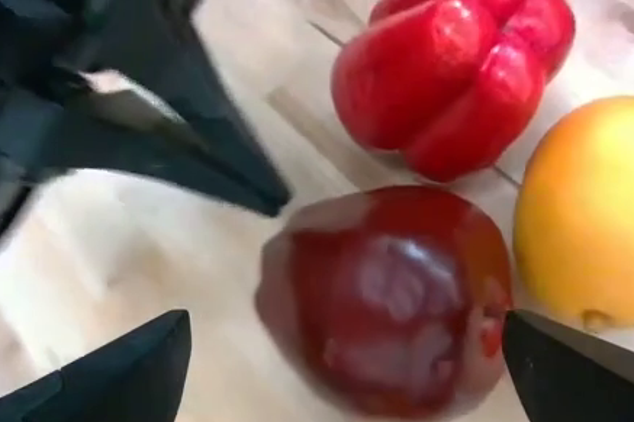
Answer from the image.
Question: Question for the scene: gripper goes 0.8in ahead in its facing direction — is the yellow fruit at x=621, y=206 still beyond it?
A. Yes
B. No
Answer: A

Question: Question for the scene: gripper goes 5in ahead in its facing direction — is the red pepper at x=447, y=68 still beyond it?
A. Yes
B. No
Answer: B

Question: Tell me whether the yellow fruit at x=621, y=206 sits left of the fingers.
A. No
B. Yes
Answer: A

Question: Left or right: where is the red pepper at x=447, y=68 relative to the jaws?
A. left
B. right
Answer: B

